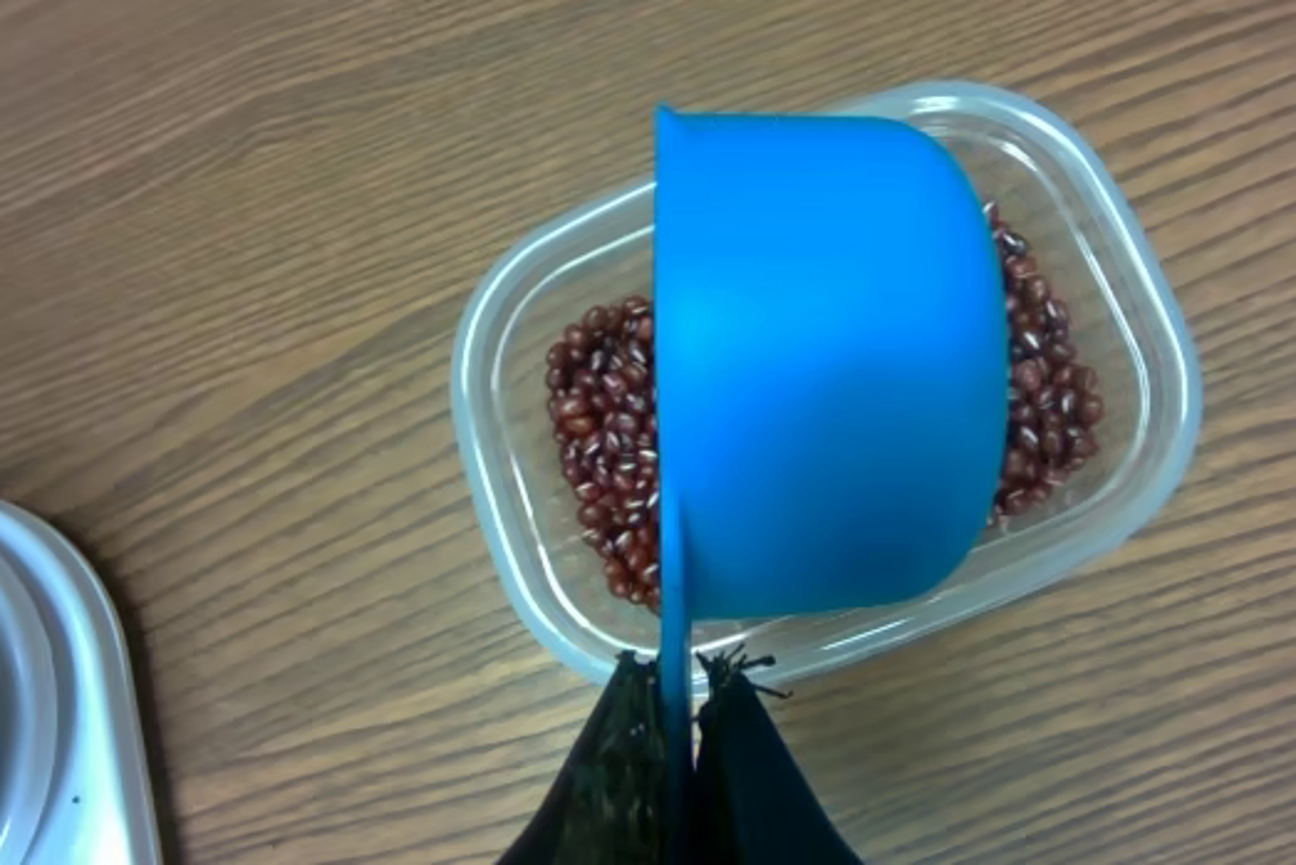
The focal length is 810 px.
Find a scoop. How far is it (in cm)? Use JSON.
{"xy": [826, 273], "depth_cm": 10.1}
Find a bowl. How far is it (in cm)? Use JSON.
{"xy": [578, 266], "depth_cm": 19.7}
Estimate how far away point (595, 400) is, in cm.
21.1
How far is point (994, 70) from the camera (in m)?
0.26
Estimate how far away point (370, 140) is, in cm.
28.5
